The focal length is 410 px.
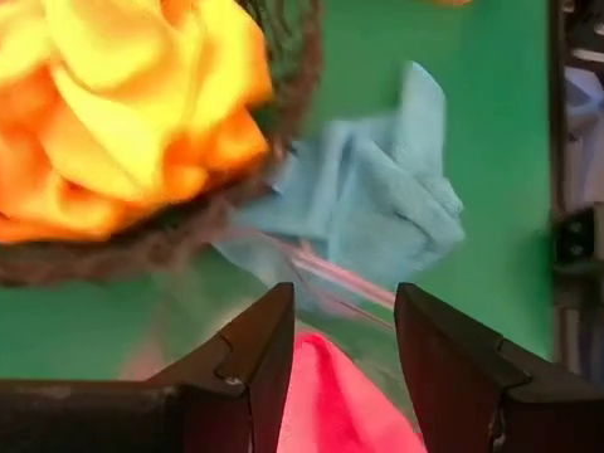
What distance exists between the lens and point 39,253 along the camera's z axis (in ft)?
0.828

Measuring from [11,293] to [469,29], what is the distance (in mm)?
461

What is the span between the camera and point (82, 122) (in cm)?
22.0

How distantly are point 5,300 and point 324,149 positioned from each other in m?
0.250

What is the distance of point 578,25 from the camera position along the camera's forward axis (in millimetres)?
575

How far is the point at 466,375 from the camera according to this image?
6.6 cm

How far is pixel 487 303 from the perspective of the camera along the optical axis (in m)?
0.305

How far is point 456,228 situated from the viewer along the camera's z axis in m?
0.293

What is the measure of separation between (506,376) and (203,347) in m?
0.048

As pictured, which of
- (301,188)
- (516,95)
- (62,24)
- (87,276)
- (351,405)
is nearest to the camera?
(87,276)

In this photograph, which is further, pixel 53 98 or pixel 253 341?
pixel 53 98

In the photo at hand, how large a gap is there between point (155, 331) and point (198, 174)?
0.116 m

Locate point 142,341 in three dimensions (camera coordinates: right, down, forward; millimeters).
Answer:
(-108, 78, 274)

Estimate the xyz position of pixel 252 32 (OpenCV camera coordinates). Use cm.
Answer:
(-3.4, -13.2, 27.6)

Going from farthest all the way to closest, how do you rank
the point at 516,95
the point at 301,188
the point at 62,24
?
the point at 516,95 → the point at 301,188 → the point at 62,24

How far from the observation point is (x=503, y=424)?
57 mm

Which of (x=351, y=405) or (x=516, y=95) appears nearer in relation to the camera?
(x=351, y=405)

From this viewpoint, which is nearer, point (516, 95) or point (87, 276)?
point (87, 276)

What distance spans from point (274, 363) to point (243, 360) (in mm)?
14

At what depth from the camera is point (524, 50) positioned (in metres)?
0.405

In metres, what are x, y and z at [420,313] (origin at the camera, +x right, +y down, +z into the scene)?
(0.025, 0.018, 0.085)

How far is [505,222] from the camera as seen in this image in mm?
331

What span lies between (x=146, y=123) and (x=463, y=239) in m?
0.244
